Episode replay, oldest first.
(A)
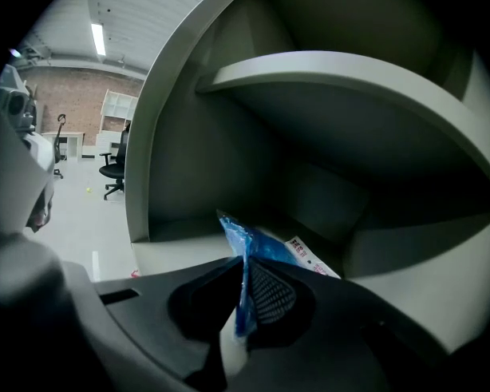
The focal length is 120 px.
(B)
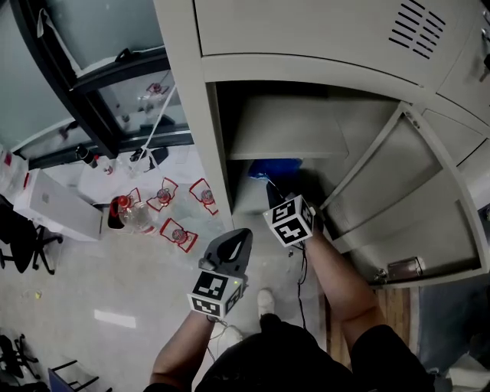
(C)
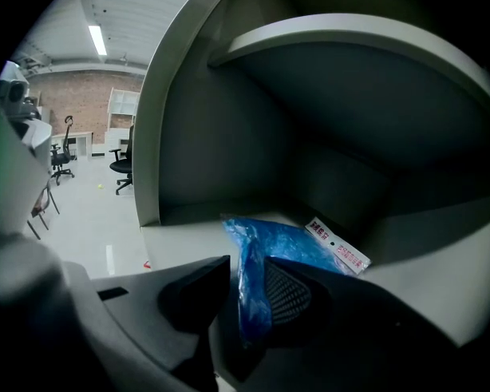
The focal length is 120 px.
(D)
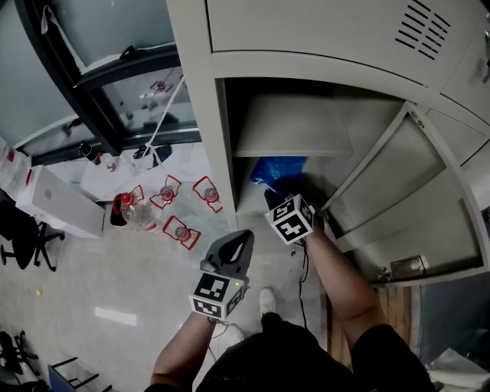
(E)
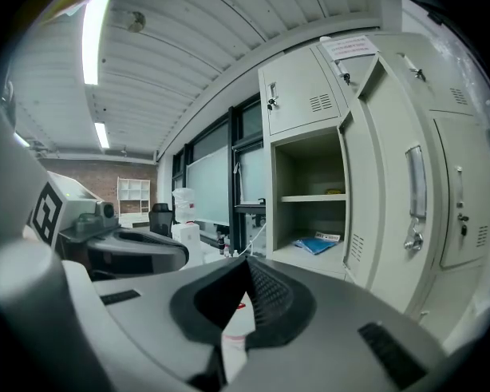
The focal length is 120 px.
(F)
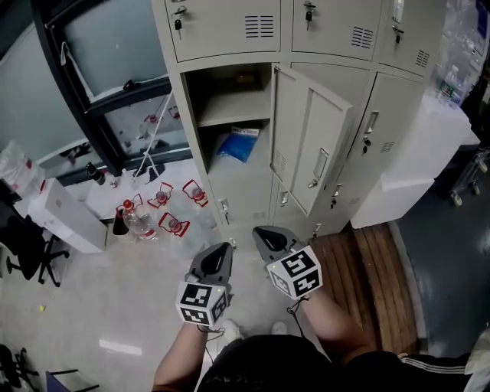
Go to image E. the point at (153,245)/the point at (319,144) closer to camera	the point at (153,245)
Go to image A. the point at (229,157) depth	20.5 centimetres
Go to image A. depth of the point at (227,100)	14.8 centimetres
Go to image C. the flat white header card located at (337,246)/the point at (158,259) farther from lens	the flat white header card located at (337,246)
